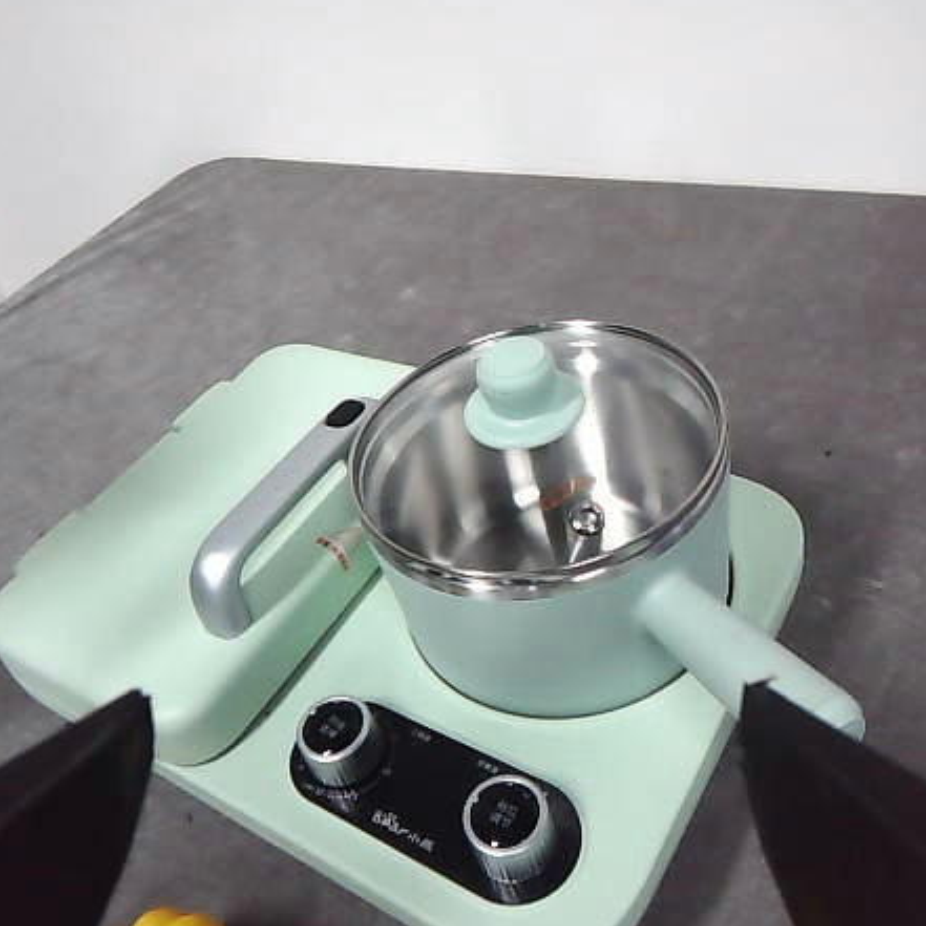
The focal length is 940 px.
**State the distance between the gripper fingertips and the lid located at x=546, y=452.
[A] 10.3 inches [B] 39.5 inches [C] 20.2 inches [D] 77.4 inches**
A

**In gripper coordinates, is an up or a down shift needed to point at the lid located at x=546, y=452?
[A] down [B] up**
A

